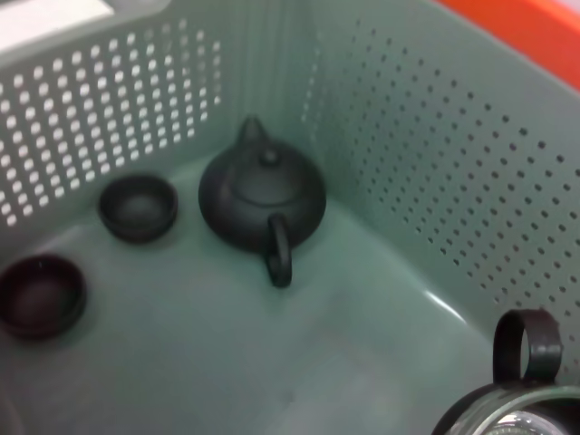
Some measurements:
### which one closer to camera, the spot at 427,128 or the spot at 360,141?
The spot at 427,128

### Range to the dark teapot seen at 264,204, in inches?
Roughly 13.2 inches

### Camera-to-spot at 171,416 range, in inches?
Roughly 11.6 inches

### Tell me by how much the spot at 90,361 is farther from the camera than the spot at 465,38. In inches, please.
Roughly 2.1 inches

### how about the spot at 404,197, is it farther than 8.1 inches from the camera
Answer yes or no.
Yes

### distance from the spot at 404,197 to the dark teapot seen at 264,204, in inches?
Roughly 3.4 inches

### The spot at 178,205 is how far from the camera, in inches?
Roughly 14.0 inches

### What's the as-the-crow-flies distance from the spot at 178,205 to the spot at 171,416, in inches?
Roughly 5.1 inches

